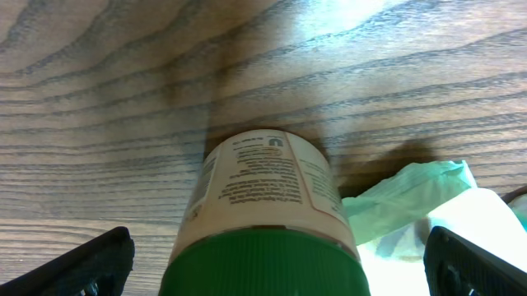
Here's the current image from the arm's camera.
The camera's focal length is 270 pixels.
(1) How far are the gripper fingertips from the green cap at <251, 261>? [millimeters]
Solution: Roughly 32 millimeters.
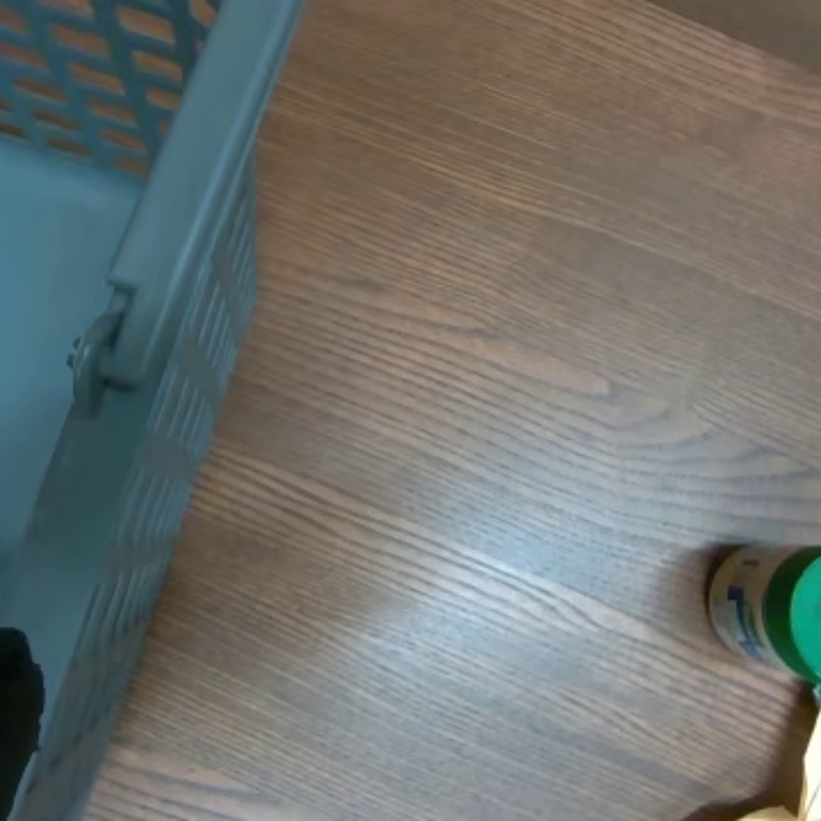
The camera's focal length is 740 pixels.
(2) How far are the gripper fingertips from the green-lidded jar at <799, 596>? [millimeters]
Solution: Roughly 253 millimeters.
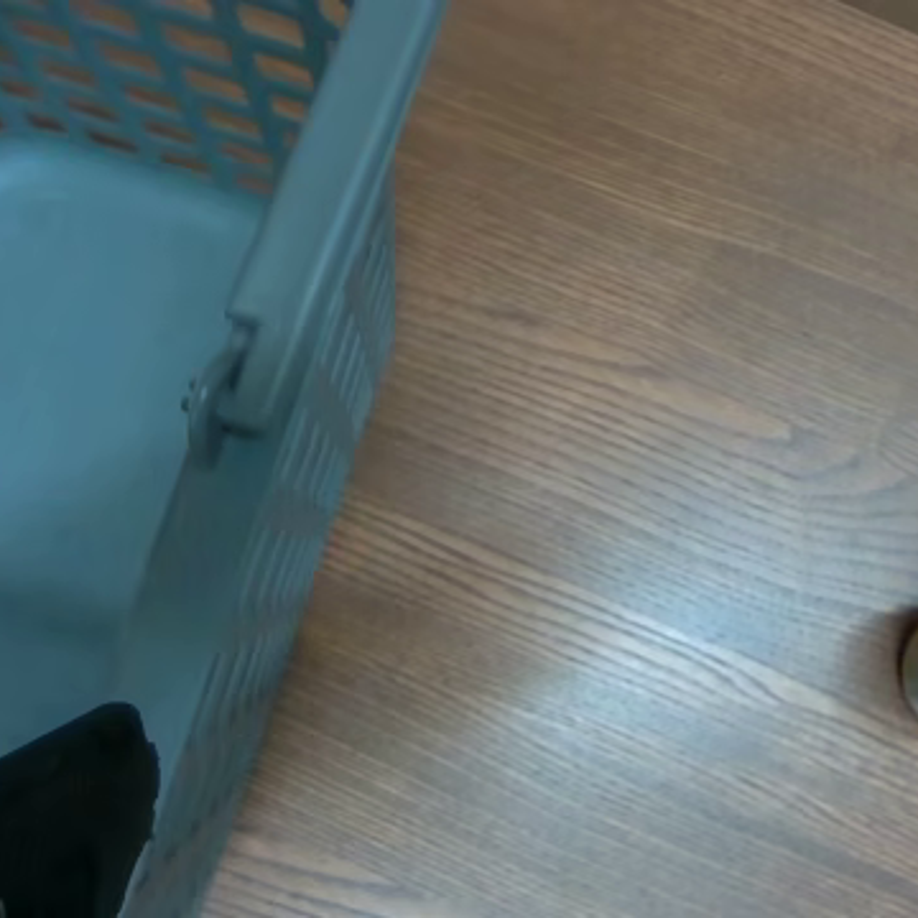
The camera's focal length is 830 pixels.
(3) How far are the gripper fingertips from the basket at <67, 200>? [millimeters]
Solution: Roughly 445 millimeters.
